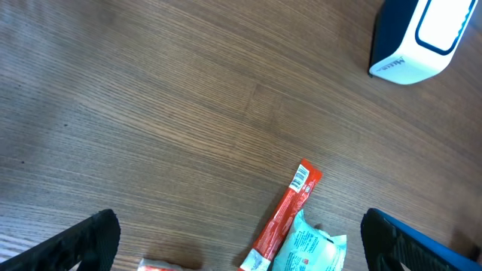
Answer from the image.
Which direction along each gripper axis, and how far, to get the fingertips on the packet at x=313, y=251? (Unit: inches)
right: 3.2, down: 6.4 and forward: 4.6
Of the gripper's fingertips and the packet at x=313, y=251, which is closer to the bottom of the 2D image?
The packet at x=313, y=251
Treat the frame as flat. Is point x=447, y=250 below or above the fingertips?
Below
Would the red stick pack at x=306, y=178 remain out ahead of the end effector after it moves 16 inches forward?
Nope
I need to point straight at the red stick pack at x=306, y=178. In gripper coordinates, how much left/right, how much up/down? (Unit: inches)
right: 3.2 and down: 4.4
